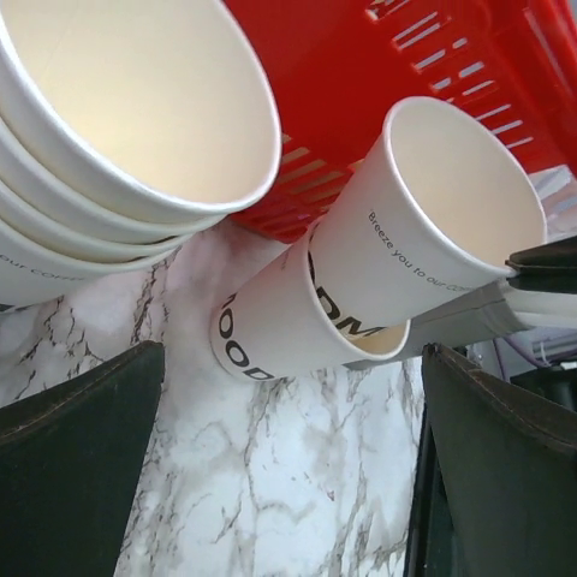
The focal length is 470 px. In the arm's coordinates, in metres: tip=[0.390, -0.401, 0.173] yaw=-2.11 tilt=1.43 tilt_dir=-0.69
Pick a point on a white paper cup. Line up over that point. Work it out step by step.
White paper cup: pixel (143, 102)
Where the gripper would land: (85, 427)
Offset right in the picture ≈ -0.053 m, after correcting for the viewing angle (in raw pixels, the point is right of the landing spot)
Offset up in the picture ≈ 0.092 m
Picture right, in the arm's axes = (cos(yaw), sin(yaw)) = (cos(-2.11), sin(-2.11)) = (-0.513, -0.858)
Picture up, in the arm's axes = (-sin(yaw), cos(yaw)) = (0.858, -0.513)
Move = offset right * picture right + offset up * picture up = -0.053 * (-0.513, -0.858) + 0.092 * (0.858, -0.513) = (0.106, -0.002) m
Goal = tip + move = (0.390, -0.401) + (0.106, -0.002) = (0.496, -0.403) m
Distance to move = sqrt(0.106^2 + (-0.002)^2) = 0.106 m
Lined up already (within 0.02 m)? 0.106 >= 0.02, so no
